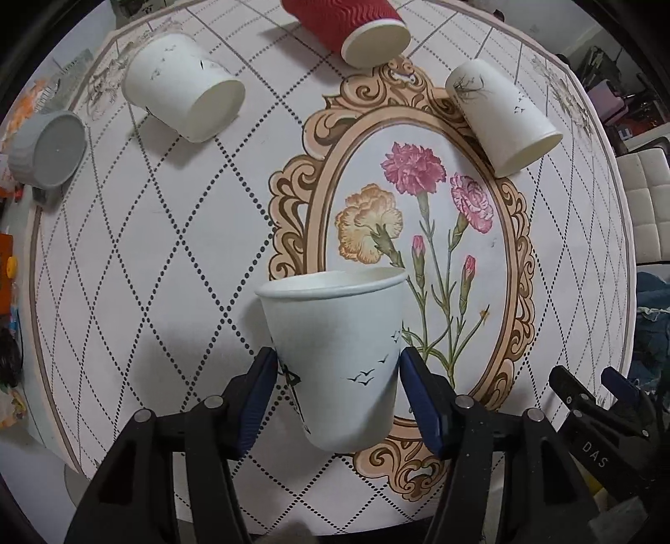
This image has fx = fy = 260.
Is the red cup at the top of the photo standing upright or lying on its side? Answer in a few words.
Lying on its side

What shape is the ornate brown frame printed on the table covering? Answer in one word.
Oval

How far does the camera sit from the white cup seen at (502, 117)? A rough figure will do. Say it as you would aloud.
twelve centimetres

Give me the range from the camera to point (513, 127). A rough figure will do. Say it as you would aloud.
twelve centimetres

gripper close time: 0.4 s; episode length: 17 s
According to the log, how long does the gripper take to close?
The gripper takes 0.4 s to close.

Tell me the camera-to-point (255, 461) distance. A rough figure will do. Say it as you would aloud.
fifteen centimetres

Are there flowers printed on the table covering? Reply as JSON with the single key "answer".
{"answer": "yes"}

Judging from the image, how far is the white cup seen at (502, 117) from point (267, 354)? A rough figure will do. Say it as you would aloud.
twenty-one centimetres

